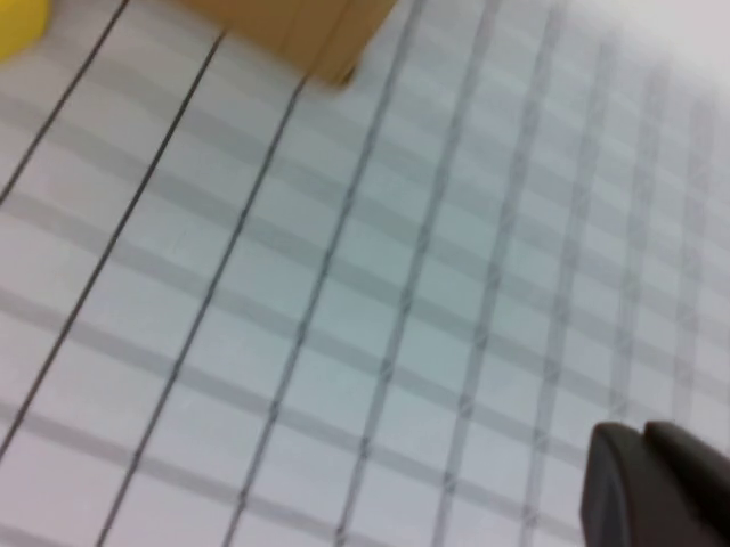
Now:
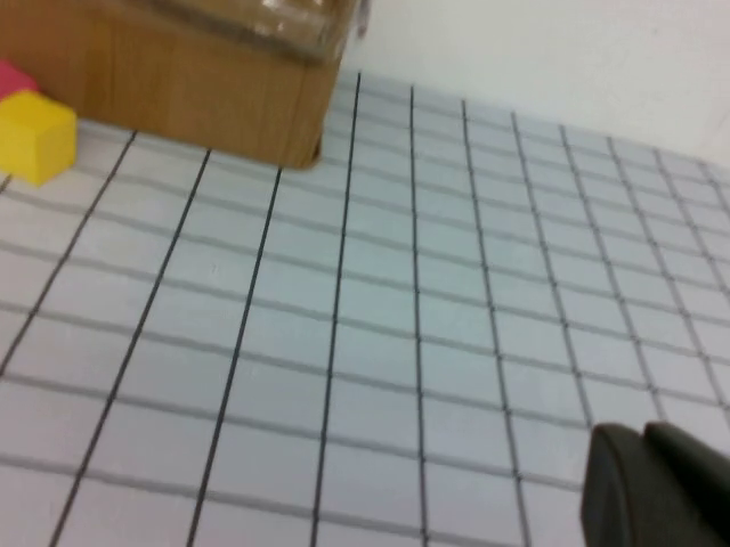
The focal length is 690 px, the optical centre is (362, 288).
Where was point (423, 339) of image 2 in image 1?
[393, 373]
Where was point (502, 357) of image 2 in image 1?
[469, 410]
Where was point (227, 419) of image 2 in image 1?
[146, 461]
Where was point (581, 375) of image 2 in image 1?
[545, 446]
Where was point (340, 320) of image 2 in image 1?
[307, 337]
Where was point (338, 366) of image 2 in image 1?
[287, 401]
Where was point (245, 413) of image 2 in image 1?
[169, 454]
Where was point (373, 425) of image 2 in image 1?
[307, 485]
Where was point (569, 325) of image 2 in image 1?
[557, 376]
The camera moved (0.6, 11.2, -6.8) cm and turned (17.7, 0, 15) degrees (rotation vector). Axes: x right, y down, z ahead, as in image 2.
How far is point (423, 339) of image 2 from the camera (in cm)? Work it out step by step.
Match in image 1: (393, 373)
Lens distortion: small
Without the rotation = (393, 373) rotated by (-17.7, 0, -15) degrees = (448, 591)
Shift in y = 591 - 339 = 252 px
Pixels from centre = 591 - 288 = 303 px
Depth = (focal length * move down - pixels from centre * move ahead) / shift = (690 * 11.2 - 303 * (-6.8)) / 252 = (7728 - (-2060.4)) / 252 = 9788.4 / 252 = 38.8 cm
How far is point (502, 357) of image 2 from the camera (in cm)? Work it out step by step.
Match in image 1: (469, 410)
Lens distortion: small
Without the rotation = (469, 410) rotated by (-17.7, 0, -15) degrees = (541, 611)
Shift in y = 611 - 357 = 254 px
Pixels from centre = 611 - 288 = 323 px
Depth = (focal length * move down - pixels from centre * move ahead) / shift = (690 * 11.2 - 323 * (-6.8)) / 254 = (7728 - (-2196.4)) / 254 = 9924.4 / 254 = 39.1 cm
